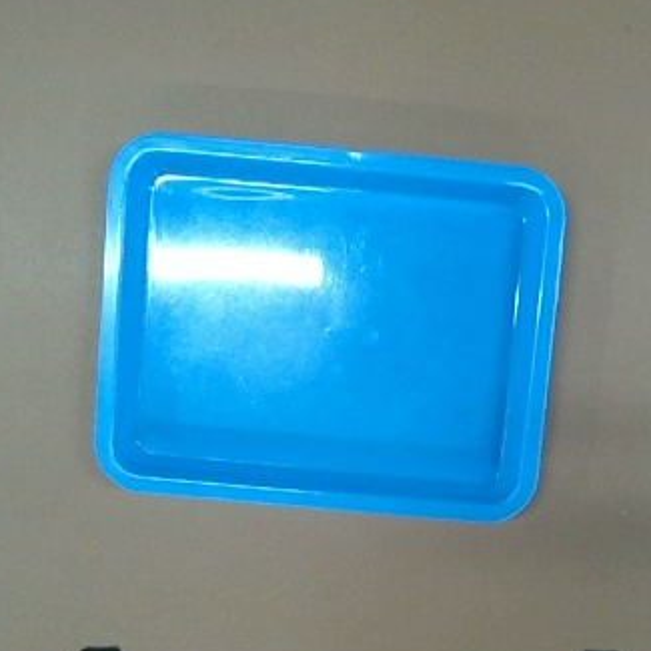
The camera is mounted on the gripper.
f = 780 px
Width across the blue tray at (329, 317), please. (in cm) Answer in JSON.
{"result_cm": 33.4}
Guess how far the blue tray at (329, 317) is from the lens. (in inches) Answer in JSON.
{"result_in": 23.5}
